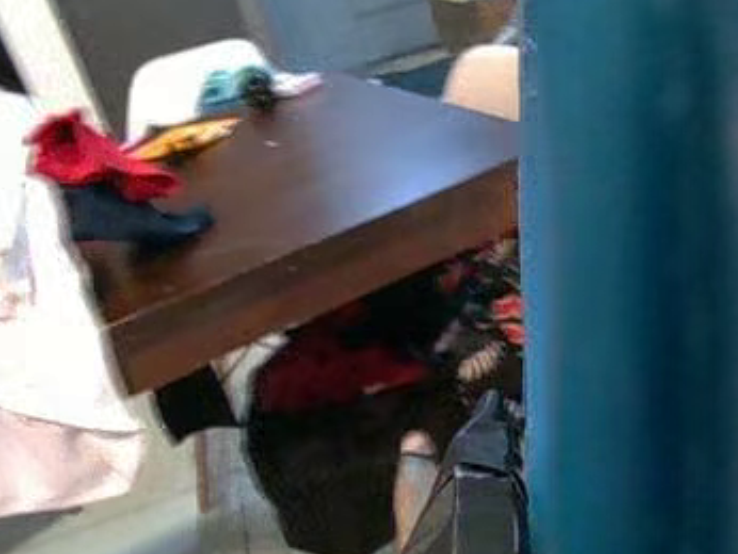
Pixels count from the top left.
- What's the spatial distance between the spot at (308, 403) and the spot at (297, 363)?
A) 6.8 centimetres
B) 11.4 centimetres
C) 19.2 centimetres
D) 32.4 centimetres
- A)
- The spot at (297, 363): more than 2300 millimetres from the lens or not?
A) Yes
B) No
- B)
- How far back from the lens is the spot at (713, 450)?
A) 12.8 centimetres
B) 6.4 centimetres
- B)
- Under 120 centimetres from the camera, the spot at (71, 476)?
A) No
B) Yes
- B)
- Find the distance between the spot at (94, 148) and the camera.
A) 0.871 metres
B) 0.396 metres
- A)
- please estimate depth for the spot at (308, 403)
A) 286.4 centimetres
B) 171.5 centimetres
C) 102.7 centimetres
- C)
